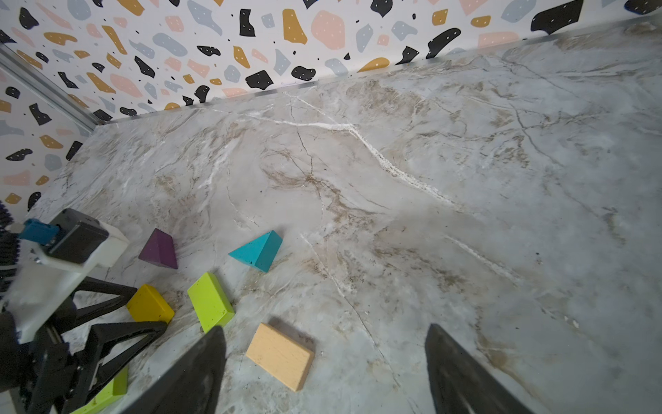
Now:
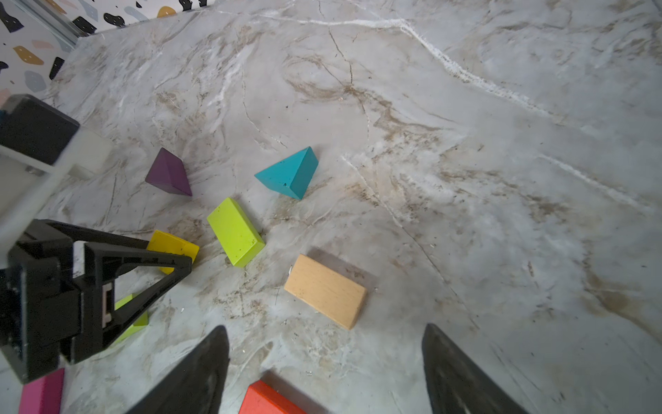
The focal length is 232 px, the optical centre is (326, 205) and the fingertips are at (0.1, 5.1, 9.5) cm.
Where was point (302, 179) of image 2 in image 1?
[266, 256]
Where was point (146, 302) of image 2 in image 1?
[124, 362]
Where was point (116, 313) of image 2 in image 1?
[99, 375]
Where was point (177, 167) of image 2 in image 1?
[166, 246]
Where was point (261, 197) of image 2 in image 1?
[234, 270]
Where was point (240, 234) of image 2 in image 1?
[213, 306]
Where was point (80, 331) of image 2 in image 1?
[73, 395]
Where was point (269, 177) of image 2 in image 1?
[239, 256]
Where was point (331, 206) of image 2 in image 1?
[290, 278]
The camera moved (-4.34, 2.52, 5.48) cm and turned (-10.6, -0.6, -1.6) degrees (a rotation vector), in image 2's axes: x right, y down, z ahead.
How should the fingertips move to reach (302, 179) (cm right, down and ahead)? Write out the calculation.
Same point in image 1: (266, 256)
Lens distortion: small
With the camera's turn undone = (266, 256) rotated by (10.6, 0.6, 1.6) degrees = (269, 211)
Parallax in x = 269 - 302 = -33 px
Pixels from centre = 269 - 326 = -57 px
Depth = (focal length * move right - pixels from centre * move ahead) / parallax = (232 * (-4.34) - (-57) * 5.48) / (-33) = (-1006.88 - (-312.36)) / (-33) = -694.52 / (-33) = 21.0 cm
Right of the camera = (x - centre x) * depth / focal length = (302 - 326) * 21.0 / 232 = -2.2 cm
Down from the camera = (y - centre y) * depth / focal length = (179 - 205) * 21.0 / 232 = -2.4 cm
From the fingertips = (right, down, depth) - fingertips = (-2.2, -2.4, 21.0) - (0.1, 5.1, 9.5) = (-2.3, -7.5, 11.5) cm
If I closed now, would that point be between the fingertips? no
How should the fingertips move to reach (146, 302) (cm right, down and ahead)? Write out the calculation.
Same point in image 1: (124, 362)
Lens distortion: small
With the camera's turn undone = (124, 362) rotated by (10.6, 0.6, 1.6) degrees = (144, 300)
Parallax in x = 144 - 146 = -2 px, too small to triangulate
Estimated depth: about 17.9 cm
Right of the camera: about -13.9 cm
Down from the camera: about 6.9 cm
From the fingertips = (right, down, depth) - fingertips = (-13.9, 6.9, 17.9) - (0.1, 5.1, 9.5) = (-14.0, 1.8, 8.4) cm
If I closed now, would that point be between the fingertips? no
